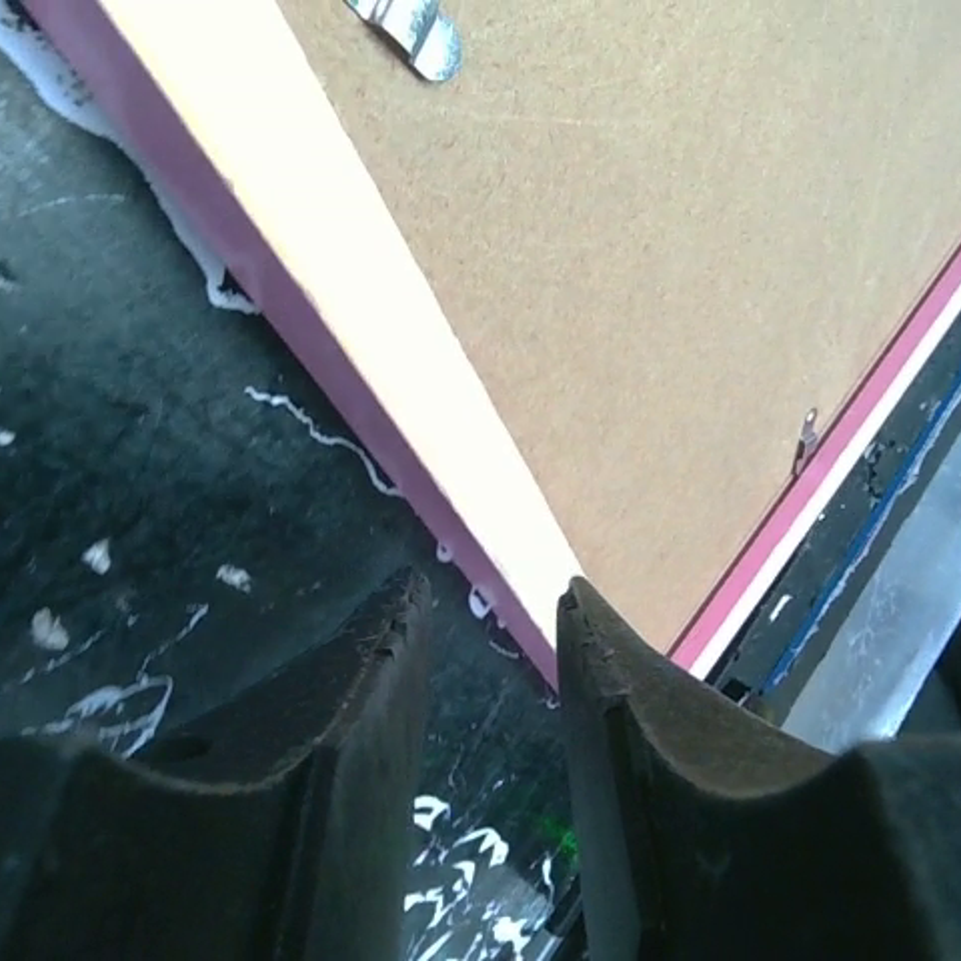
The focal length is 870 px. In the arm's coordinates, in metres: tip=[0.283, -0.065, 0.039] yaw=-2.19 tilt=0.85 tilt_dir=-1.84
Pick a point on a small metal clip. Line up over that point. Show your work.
Small metal clip: at (427, 45)
Where the gripper would land: (398, 534)
Error right in the image ≈ 0.006 m
Error up in the image ≈ 0.083 m
Image right, in the arm's axes = (cos(yaw), sin(yaw)) = (cos(-2.19), sin(-2.19)) = (-0.580, -0.814)
Image up, in the arm's axes = (-sin(yaw), cos(yaw)) = (0.814, -0.580)
Move = error right × image right + error up × image up = 0.006 × (-0.580, -0.814) + 0.083 × (0.814, -0.580) = (0.064, -0.053) m
Goal = tip + move = (0.283, -0.065) + (0.064, -0.053) = (0.347, -0.118) m
Distance to move = √(0.064² + (-0.053)²) = 0.083 m
Already lined up (within 0.02 m)? 0.083 ≥ 0.02, so no
